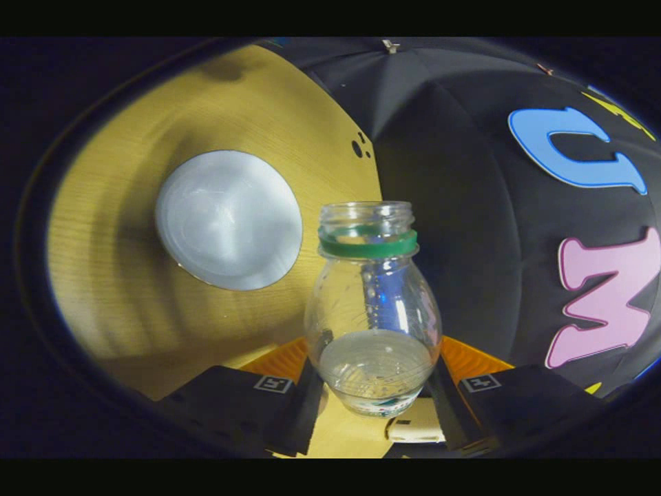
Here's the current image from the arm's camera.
Checking: how far is the surface at column 365, row 327 from my camera right now (inches)?
Answer:
3.1 inches.
Of the surface at column 492, row 349 and the bottle at pixel column 373, row 310, which has the smaller depth?
Answer:
The bottle at pixel column 373, row 310.
Say how far the bottle at pixel column 373, row 310 is from the surface at column 500, row 375. (Unit: inches)
Answer:
2.9 inches.
the depth at the surface at column 346, row 287 (inches)?
Answer:
3.3 inches.
